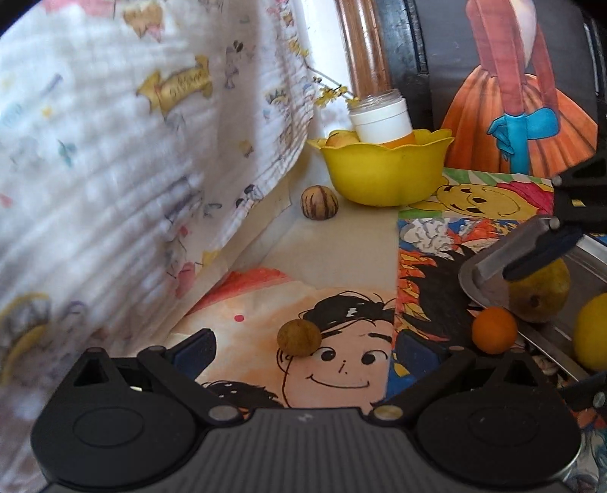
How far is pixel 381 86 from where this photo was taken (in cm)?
43.6

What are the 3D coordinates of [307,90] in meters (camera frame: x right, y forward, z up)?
(0.002, 0.337, 0.239)

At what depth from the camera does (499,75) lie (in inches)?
18.97

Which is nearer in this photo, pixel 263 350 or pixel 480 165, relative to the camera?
pixel 263 350

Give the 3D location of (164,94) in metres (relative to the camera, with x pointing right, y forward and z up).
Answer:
(-0.067, 0.104, 0.080)

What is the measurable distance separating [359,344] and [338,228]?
196mm

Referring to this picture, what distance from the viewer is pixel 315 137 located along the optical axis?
1.491 ft

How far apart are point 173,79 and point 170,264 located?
0.324 feet

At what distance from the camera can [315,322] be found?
216mm

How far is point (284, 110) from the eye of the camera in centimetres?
27.7

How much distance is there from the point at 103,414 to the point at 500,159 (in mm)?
879

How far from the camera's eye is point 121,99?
82 millimetres

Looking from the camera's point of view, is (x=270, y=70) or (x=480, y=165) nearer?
(x=270, y=70)

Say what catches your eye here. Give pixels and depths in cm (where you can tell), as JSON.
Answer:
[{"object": "striped nut", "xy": [319, 201], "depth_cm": 36.8}, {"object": "drawings", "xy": [348, 313], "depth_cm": 22.0}, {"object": "lemon", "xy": [592, 329]}, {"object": "brown ball", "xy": [298, 336], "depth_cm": 18.0}, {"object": "yellow bowl", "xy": [382, 176], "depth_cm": 33.3}, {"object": "white-capped jar", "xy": [381, 120], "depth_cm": 32.0}]

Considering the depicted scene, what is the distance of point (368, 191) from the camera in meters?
0.358

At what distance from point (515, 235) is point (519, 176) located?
301 millimetres

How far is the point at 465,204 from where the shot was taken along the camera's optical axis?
36.7cm

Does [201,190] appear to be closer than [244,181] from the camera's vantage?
Yes
